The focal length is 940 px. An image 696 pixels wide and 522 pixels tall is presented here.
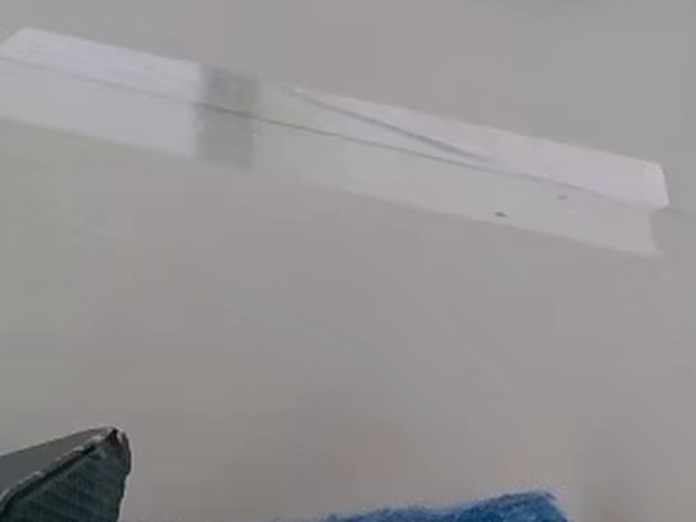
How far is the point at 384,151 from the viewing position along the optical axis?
232 mm

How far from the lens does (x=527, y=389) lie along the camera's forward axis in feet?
0.501

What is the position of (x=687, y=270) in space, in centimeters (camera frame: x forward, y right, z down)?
(20.3, 7.3, 0.2)

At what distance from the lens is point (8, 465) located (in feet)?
0.258

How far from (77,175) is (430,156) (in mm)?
84

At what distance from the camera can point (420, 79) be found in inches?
10.91

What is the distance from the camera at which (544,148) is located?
25.0 centimetres

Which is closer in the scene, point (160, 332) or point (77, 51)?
point (160, 332)

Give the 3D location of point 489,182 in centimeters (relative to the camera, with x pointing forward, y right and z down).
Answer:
(22.6, 3.4, -1.8)

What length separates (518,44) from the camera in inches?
12.78

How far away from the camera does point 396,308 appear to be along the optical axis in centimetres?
17.0

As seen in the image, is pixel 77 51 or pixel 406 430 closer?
pixel 406 430

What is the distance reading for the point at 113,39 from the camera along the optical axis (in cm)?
26.5

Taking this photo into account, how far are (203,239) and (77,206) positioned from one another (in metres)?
0.026

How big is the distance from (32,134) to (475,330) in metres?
0.107

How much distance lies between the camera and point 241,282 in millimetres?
169

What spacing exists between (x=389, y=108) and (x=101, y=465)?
0.181 metres

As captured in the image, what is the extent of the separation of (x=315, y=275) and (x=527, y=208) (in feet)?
0.210

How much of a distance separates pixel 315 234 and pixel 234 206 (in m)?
0.018

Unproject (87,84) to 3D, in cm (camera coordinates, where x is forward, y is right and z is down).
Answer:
(23.6, -6.3, -4.2)

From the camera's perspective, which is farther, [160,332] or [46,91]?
[46,91]
